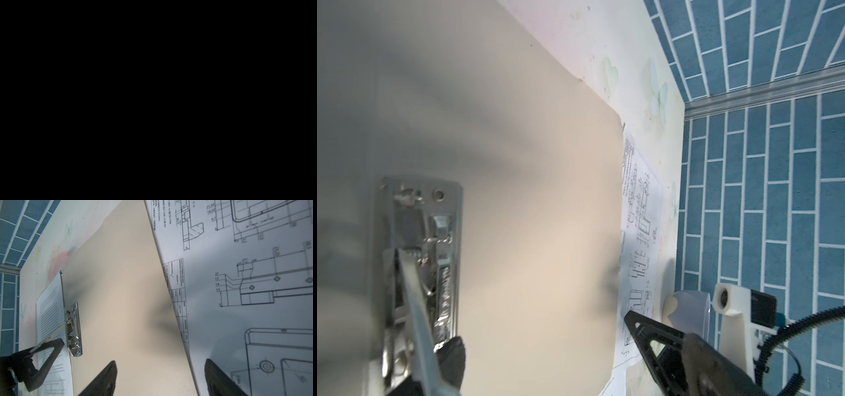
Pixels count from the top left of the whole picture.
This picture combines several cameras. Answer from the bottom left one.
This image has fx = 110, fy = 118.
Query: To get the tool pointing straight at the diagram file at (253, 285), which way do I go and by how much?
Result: 7.9 cm to the right, then 5.9 cm up
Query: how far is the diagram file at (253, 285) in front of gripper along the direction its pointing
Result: 2.4 cm
